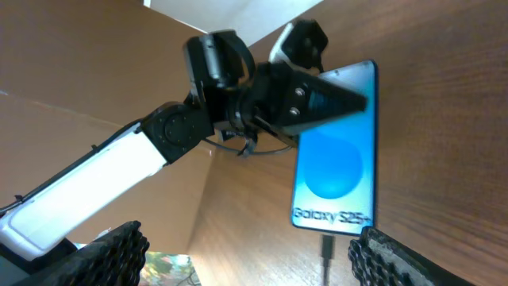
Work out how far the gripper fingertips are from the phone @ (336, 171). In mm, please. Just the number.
150
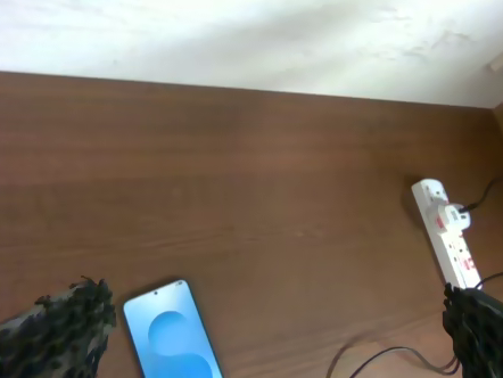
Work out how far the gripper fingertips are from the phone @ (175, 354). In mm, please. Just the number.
357
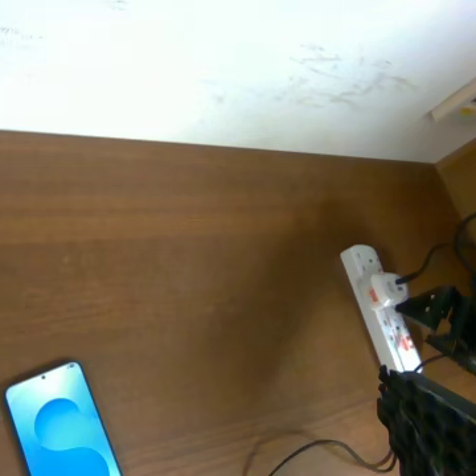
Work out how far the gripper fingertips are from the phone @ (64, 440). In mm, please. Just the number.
357
